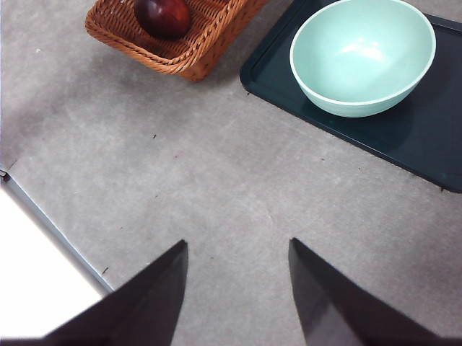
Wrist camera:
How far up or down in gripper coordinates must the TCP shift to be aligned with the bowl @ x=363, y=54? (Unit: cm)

Up: 6.3 centimetres.

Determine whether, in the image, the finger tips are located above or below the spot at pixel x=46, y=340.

Above.

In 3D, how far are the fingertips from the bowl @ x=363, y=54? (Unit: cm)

Approx. 29.8 centimetres.

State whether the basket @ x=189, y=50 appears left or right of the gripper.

Left.

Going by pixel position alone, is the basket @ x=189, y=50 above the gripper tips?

Yes.

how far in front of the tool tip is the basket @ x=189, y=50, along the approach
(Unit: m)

Approx. 0.259 metres.

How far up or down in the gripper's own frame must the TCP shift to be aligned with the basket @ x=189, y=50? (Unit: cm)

Up: 6.8 centimetres.

